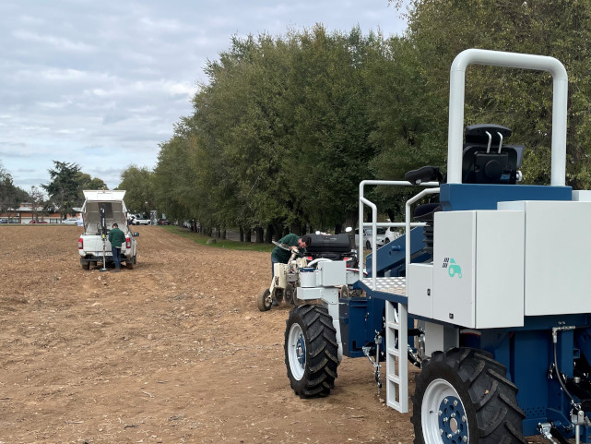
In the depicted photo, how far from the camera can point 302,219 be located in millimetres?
37996

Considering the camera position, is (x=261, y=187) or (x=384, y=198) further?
(x=261, y=187)

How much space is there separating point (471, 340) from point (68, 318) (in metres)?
10.2

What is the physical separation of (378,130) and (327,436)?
28.1 meters

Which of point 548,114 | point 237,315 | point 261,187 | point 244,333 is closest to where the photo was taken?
point 244,333

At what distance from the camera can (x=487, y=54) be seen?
4889 mm

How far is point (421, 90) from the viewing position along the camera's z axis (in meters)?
28.8

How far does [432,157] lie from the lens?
2730 cm

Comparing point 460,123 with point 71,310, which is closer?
point 460,123

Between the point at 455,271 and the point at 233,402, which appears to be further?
the point at 233,402

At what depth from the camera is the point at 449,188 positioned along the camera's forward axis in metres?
4.62

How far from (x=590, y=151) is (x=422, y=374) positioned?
12.3 metres

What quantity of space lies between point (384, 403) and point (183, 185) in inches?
1776

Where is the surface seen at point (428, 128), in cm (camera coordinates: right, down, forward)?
(580, -405, 2964)

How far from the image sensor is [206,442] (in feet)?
19.1

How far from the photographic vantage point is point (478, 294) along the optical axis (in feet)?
13.5

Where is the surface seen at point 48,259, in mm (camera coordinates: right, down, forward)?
(-10123, 1571, 28124)

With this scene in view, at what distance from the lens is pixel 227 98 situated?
39.2 m

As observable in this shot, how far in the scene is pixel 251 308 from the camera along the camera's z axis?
47.7ft

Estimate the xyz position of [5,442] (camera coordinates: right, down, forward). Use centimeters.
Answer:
(-255, 194, 596)

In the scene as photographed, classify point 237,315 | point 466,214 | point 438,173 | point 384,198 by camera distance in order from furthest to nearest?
point 384,198, point 237,315, point 438,173, point 466,214

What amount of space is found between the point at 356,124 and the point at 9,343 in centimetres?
2598

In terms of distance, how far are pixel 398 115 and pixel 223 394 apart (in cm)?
2398
